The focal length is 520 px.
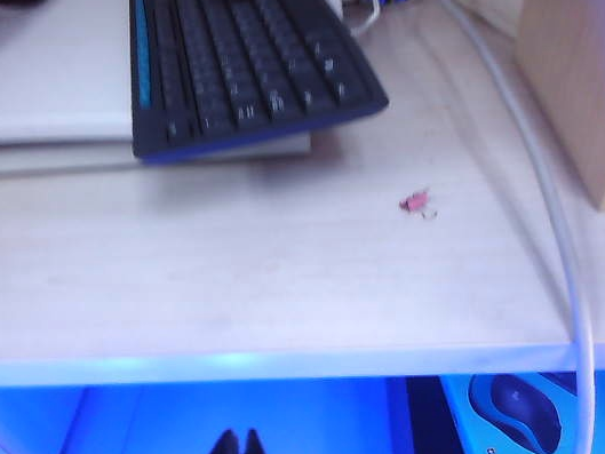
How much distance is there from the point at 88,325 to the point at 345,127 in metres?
0.23

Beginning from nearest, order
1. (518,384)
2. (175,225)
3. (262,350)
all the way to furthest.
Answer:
1. (262,350)
2. (175,225)
3. (518,384)

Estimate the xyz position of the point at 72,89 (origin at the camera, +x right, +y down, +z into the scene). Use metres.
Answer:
(-0.169, -0.101, 0.383)

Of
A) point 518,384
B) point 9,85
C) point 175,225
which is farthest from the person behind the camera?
point 518,384

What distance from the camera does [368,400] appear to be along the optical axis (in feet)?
3.25

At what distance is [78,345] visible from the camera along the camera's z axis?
273mm

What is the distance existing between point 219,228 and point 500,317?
17.3 cm

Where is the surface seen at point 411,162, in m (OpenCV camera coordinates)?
(0.075, -0.044, 0.364)

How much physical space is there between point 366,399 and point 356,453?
10.7cm

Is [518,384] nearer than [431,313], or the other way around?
[431,313]

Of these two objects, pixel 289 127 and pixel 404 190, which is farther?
pixel 404 190

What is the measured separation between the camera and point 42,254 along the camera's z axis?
329 millimetres

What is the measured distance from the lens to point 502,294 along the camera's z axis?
0.27 metres

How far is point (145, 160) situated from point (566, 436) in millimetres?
445

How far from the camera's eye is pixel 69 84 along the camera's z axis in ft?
1.28

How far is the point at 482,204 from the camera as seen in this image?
32.6cm

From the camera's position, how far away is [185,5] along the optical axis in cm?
40.1

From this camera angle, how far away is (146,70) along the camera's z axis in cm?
33.5

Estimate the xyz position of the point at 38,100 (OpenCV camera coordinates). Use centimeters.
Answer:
(-19.2, -9.2, 37.7)

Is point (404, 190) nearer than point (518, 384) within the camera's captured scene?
Yes

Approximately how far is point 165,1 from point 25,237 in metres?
0.21

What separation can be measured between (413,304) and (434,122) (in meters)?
0.18

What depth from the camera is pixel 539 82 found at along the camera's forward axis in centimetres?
39.7
